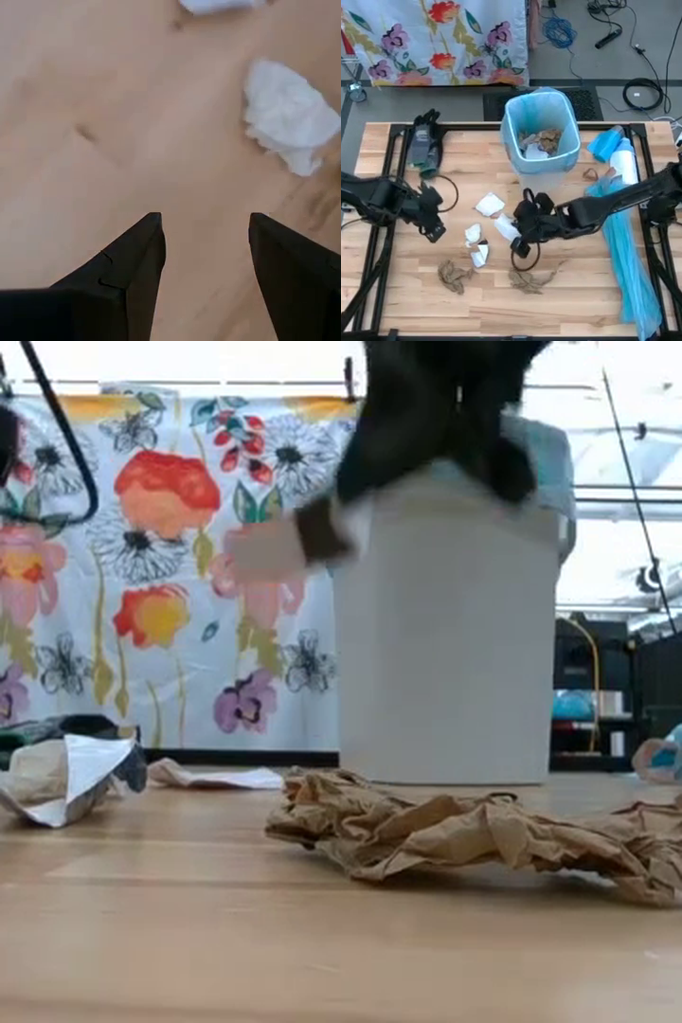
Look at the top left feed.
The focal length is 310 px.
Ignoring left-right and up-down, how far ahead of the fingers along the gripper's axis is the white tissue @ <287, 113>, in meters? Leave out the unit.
0.10
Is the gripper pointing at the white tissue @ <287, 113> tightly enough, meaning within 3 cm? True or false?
false
